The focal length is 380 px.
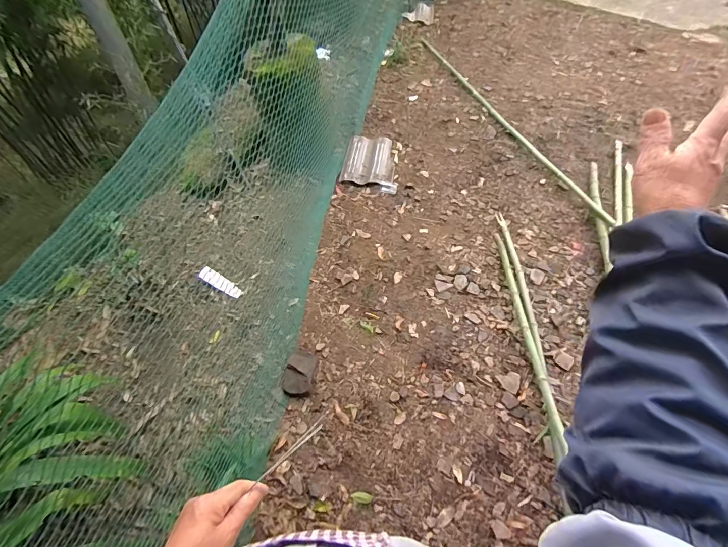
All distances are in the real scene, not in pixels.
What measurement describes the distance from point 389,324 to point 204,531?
1176 millimetres

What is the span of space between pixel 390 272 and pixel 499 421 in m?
0.723

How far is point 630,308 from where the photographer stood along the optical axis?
0.312m

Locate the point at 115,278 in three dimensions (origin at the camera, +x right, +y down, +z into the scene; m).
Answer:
(-1.041, 0.022, 1.592)

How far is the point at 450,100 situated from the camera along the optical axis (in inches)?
94.81

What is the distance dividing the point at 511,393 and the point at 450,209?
3.000 ft

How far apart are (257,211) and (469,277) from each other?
1.169 m

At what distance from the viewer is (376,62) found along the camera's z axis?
2.602m

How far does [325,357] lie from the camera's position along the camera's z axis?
1455 millimetres

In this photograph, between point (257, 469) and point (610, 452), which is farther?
point (257, 469)

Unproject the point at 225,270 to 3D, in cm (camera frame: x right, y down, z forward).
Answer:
(-64.9, -1.5, 177.6)

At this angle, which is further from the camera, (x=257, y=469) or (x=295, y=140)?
(x=295, y=140)

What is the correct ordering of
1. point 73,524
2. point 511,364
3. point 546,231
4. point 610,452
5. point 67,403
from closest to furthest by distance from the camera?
1. point 610,452
2. point 73,524
3. point 67,403
4. point 511,364
5. point 546,231

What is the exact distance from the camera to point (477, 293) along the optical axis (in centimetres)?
154.9

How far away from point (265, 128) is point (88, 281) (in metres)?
1.114

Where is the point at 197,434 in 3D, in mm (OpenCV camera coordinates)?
(-571, 552, 1303)

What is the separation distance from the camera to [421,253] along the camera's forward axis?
67.30 inches

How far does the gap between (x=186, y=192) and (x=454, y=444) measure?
1.826 meters

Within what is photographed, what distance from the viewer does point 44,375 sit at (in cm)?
127.9

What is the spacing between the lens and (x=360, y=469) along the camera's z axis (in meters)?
1.224

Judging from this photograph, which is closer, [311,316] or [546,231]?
[311,316]

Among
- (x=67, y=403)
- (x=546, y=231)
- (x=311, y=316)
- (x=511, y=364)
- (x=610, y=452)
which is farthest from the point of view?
(x=546, y=231)

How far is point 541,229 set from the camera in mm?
1732
